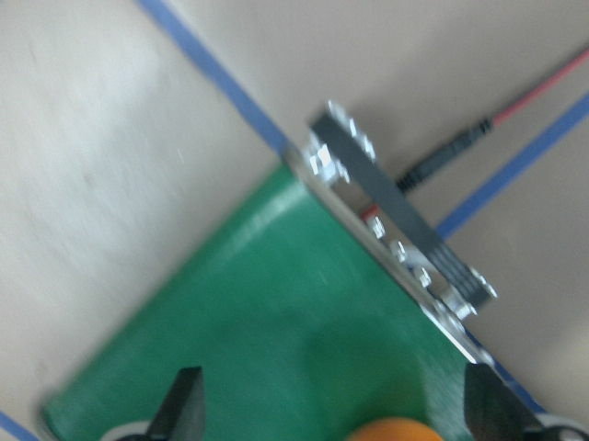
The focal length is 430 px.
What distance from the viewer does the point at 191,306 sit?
163 millimetres

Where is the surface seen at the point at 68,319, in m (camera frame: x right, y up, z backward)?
(-0.129, -0.055, -0.241)

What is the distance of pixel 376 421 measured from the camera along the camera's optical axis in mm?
181

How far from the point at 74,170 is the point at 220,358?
12.8cm

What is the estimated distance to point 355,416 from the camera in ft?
0.591

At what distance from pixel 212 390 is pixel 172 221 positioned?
93 millimetres

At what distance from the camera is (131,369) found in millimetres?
169

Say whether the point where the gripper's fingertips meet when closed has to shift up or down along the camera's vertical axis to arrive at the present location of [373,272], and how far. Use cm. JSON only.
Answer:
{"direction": "up", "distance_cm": 3.8}

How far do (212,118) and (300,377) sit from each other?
130mm

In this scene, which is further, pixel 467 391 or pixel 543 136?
pixel 543 136

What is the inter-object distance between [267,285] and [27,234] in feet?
0.492

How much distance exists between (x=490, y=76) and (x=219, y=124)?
0.451 ft

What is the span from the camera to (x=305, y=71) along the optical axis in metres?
0.209

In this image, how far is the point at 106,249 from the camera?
0.757ft

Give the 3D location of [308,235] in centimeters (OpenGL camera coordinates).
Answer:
(0.4, -0.5, -15.7)

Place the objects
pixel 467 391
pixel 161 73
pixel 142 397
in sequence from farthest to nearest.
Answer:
pixel 161 73, pixel 142 397, pixel 467 391

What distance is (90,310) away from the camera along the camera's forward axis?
24.0 centimetres

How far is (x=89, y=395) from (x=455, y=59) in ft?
0.732

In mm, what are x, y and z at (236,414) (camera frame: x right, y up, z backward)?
(-25, -80, -177)

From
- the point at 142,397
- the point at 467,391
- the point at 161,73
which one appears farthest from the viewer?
the point at 161,73

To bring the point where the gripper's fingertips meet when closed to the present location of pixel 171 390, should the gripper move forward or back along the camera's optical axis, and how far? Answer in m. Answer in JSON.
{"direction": "back", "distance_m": 0.031}

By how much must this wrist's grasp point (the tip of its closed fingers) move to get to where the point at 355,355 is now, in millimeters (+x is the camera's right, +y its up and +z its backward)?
(11, 4, -12)

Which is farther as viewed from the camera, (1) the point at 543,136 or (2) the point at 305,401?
(1) the point at 543,136

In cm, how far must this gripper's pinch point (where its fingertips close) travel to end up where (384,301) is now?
3.5

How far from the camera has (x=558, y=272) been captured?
0.798ft

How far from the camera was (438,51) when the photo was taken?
20.8cm

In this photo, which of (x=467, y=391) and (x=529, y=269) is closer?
(x=467, y=391)
